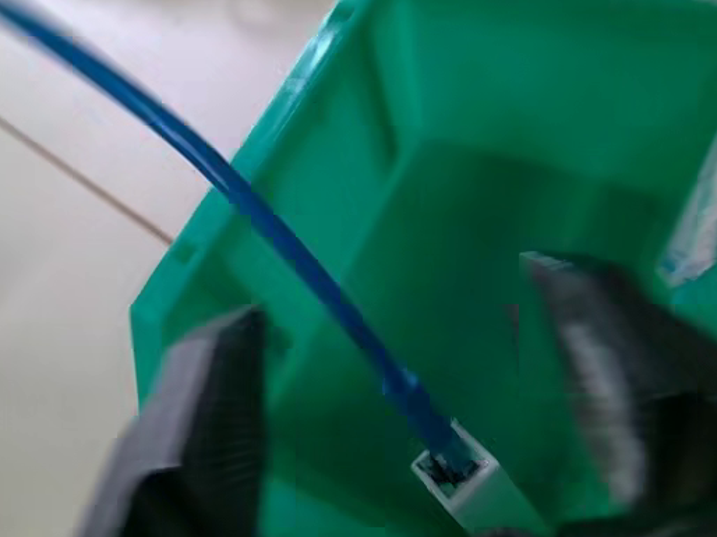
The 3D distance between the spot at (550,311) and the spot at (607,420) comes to 2 centimetres.
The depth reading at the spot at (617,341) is 7 centimetres.
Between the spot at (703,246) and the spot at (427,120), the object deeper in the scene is the spot at (427,120).
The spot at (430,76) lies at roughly 20 centimetres from the camera.
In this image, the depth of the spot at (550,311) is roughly 9 centimetres.
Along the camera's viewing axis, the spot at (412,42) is 19 centimetres out.
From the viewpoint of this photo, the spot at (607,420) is 7 centimetres away.
